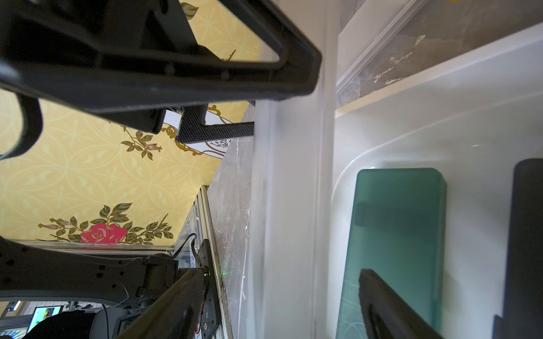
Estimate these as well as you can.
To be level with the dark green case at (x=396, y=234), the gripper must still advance six centimetres.
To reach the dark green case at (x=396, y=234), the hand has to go right.
